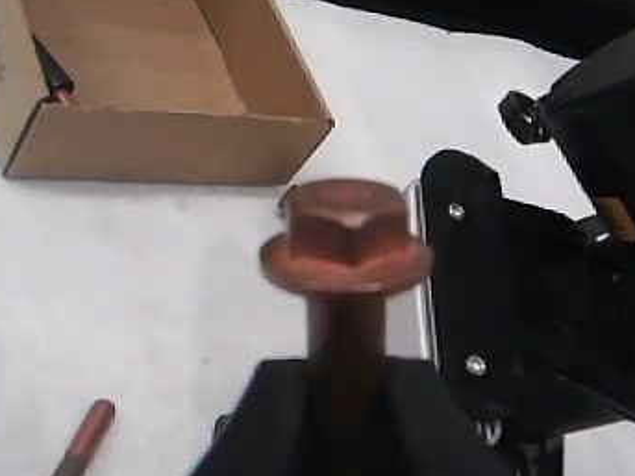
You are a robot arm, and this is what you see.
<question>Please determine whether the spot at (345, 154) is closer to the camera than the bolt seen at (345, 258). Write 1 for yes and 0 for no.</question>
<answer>0</answer>
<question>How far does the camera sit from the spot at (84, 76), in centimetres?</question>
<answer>about 44.6 centimetres</answer>
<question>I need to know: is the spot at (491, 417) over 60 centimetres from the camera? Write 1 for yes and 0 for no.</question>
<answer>0</answer>
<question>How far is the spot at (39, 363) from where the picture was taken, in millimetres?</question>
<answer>about 348 millimetres</answer>
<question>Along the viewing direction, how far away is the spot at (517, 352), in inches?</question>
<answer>about 10.1 inches</answer>
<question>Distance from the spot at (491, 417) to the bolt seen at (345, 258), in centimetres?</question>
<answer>about 16.5 centimetres</answer>
